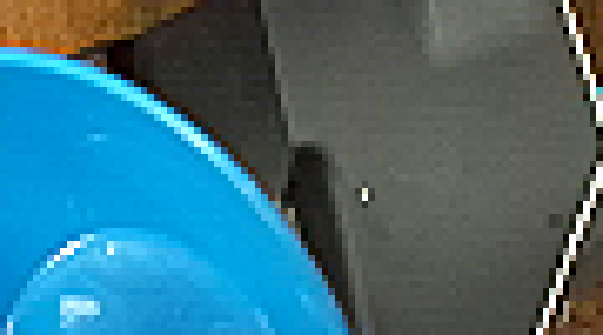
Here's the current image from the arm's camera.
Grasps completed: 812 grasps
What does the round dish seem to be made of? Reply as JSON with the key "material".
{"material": "plastic"}

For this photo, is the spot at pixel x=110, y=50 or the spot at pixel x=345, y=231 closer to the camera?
The spot at pixel x=345, y=231

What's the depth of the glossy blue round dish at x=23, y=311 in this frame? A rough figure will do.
7 inches

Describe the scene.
A glossy blue round bowl fills the lower left, partly cut off by the edge of the photo. Beside it is a dark grey surface with a small pale spot on it. Brown areas show at the top left and along the right edge, where there are also white lines.

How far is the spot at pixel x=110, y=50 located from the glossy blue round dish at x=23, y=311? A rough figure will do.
20 inches

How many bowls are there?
There is one bowl in view.

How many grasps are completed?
812 grasps have been completed.

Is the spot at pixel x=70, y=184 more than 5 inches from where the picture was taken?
Yes

